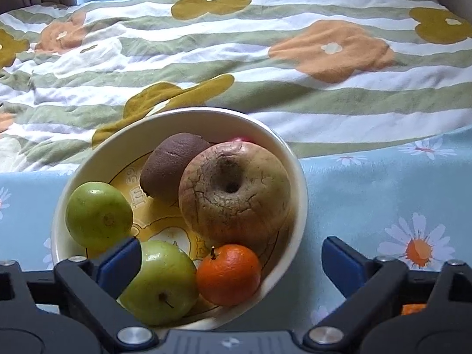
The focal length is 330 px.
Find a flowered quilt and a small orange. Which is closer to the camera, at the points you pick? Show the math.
Flowered quilt: at (339, 61), depth ≈ 65.4 cm
Small orange: at (228, 276), depth ≈ 17.3 cm
Depths: 17.3 < 65.4
Closer: small orange
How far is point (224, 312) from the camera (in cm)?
17.6
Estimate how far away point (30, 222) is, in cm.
28.9
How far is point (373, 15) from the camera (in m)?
0.79
